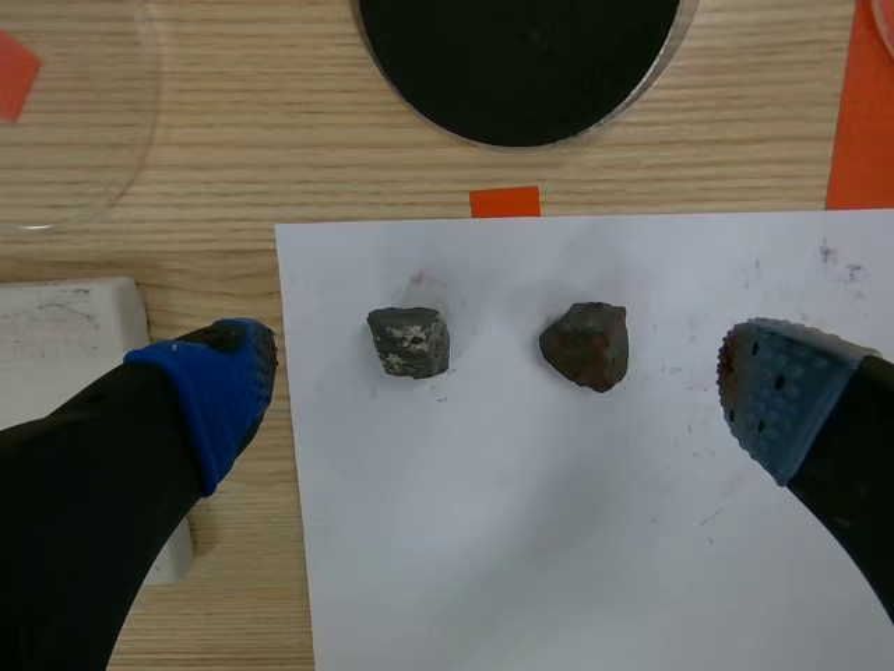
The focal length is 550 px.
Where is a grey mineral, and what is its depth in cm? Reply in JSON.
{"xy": [408, 343], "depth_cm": 14.6}
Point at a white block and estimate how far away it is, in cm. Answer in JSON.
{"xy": [63, 329], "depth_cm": 15.8}
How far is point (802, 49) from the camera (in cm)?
14.7
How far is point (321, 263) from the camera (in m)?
0.165
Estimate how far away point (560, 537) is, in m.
0.186
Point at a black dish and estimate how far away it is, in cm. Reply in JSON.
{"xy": [520, 63], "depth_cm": 14.7}
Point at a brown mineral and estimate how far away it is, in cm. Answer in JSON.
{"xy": [585, 345], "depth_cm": 15.0}
